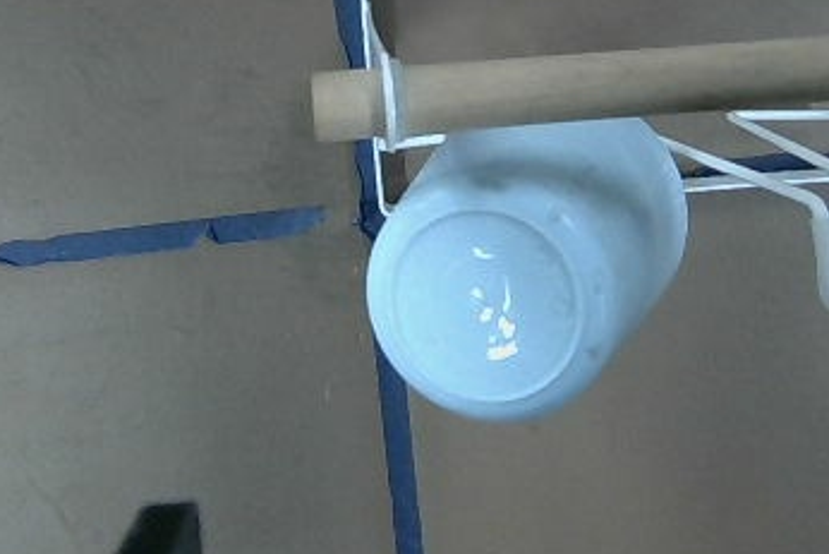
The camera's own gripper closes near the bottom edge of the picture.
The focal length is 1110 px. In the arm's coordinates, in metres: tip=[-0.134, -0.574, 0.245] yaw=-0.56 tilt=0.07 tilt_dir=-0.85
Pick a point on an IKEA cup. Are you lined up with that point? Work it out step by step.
IKEA cup: pixel (530, 243)
Where the gripper would land: (493, 382)
Gap right in the picture ≈ 0.008 m
Gap up in the picture ≈ 0.027 m
Picture right, in the arm's axes = (cos(yaw), sin(yaw)) = (cos(-0.56), sin(-0.56)) = (0.847, -0.531)
Picture up, in the arm's axes = (-sin(yaw), cos(yaw)) = (0.531, 0.847)
Move = gap right * picture right + gap up * picture up = 0.008 * (0.847, -0.531) + 0.027 * (0.531, 0.847) = (0.021, 0.019) m
Target = tip + move = (-0.134, -0.574) + (0.021, 0.019) = (-0.113, -0.555) m
Distance to move = sqrt(0.021^2 + 0.019^2) = 0.028 m
Lined up (within 0.02 m)? 0.028 >= 0.02, so no
